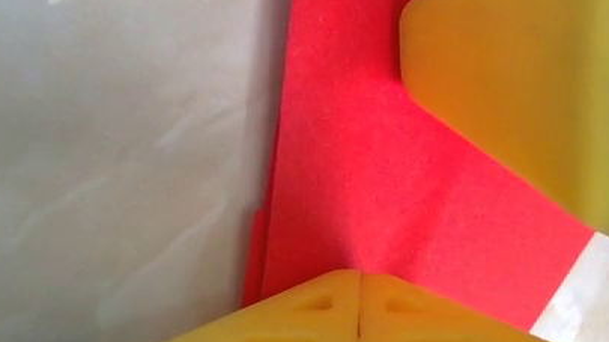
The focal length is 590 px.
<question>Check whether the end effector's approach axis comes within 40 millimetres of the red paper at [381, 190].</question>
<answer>yes</answer>
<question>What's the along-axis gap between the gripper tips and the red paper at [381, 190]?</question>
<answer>Looks like 9 millimetres.</answer>
